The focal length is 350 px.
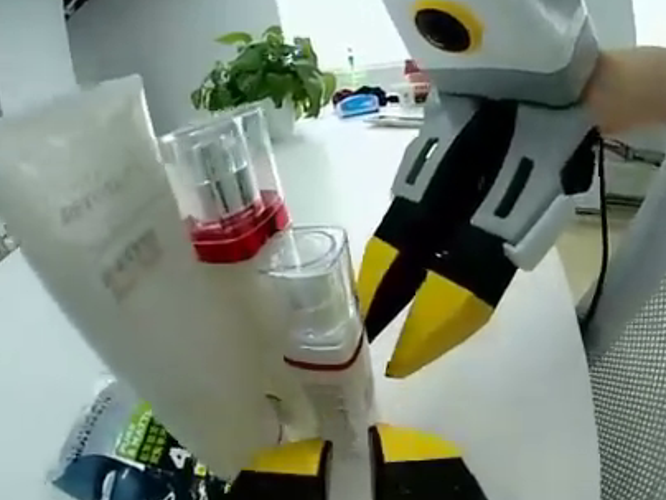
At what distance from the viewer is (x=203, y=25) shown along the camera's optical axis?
2146mm

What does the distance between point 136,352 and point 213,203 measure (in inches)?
2.23

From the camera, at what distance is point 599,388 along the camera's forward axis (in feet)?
0.515

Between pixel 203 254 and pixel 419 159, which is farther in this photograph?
pixel 419 159

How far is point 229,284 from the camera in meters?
0.115

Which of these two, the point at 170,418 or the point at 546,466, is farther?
the point at 546,466

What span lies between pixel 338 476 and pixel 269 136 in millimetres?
857

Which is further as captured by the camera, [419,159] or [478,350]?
[478,350]

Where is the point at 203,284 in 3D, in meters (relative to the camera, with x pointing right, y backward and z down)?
(-0.042, -0.106, 0.011)

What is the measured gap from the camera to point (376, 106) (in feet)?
3.639

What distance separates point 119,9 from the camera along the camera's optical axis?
2.154 metres

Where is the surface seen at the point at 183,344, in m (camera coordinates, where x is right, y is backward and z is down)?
(-0.044, -0.092, 0.027)

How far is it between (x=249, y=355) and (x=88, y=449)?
0.179 m

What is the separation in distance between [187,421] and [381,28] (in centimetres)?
241.0

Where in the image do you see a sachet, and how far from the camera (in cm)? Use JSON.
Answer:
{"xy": [131, 467], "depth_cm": 15.9}

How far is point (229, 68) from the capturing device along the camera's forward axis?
30.46 inches

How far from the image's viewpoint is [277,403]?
0.142 m

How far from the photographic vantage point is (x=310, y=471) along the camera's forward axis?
0.262ft
